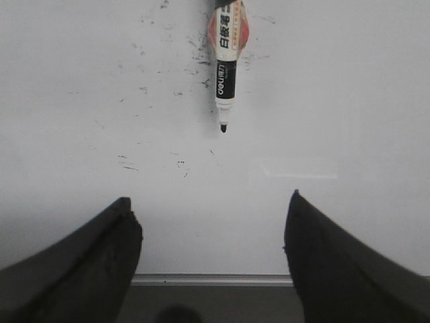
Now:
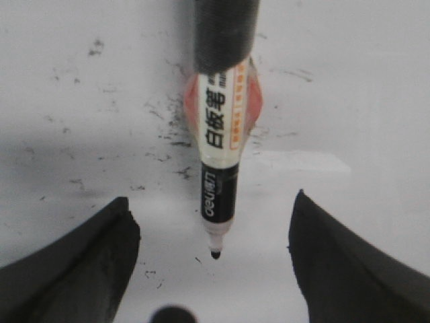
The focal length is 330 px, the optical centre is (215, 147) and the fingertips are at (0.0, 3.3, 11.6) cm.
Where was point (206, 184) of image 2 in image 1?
[219, 73]
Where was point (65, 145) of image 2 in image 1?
[140, 63]
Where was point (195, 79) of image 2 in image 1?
[215, 13]
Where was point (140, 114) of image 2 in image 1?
[183, 43]
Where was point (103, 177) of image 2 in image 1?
[158, 85]
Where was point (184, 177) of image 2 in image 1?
[205, 87]
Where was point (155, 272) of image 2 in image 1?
[184, 162]
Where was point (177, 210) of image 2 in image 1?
[201, 112]
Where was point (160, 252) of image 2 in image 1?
[188, 145]
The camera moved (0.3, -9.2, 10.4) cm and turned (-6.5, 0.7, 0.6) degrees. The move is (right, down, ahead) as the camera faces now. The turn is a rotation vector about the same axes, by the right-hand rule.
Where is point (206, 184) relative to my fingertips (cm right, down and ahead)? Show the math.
In image 1: (219, 73)
Lens distortion: small
Corrected for the turn = (219, 73) rotated by (6.5, -0.7, -0.6) degrees = (214, 32)
Disparity in y = 32 - 184 = -152 px
Pixels from centre = 32 - 147 = -115 px
Depth = (focal length * move down - pixels from centre * move ahead) / disparity = (330 * (-9.2) - (-115) * 10.4) / (-152) = (-3036 - (-1196)) / (-152) = -1840 / (-152) = 12.1 cm
Right of the camera = (x - centre x) * depth / focal length = (206 - 215) * 12.1 / 330 = -0.3 cm
Down from the camera = (y - centre y) * depth / focal length = (184 - 147) * 12.1 / 330 = 1.4 cm
Offset = (right, down, depth) - fingertips = (-0.3, 1.4, 12.1) - (0.0, 3.3, 11.6) = (-0.3, -1.9, 0.5) cm
Would closing now pinch that exact spot? maybe
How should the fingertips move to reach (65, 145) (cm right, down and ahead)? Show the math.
In image 1: (140, 63)
Lens distortion: small
Corrected for the turn = (140, 63) rotated by (6.5, -0.7, -0.6) degrees = (132, 22)
Disparity in y = 22 - 145 = -123 px
Pixels from centre = 22 - 147 = -125 px
Depth = (focal length * move down - pixels from centre * move ahead) / disparity = (330 * (-9.2) - (-125) * 10.4) / (-123) = (-3036 - (-1300)) / (-123) = -1736 / (-123) = 14.1 cm
Right of the camera = (x - centre x) * depth / focal length = (65 - 215) * 14.1 / 330 = -6.4 cm
Down from the camera = (y - centre y) * depth / focal length = (145 - 147) * 14.1 / 330 = -0.1 cm
Offset = (right, down, depth) - fingertips = (-6.4, -0.1, 14.1) - (0.0, 3.3, 11.6) = (-6.4, -3.4, 2.5) cm
Would closing now pinch that exact spot? no
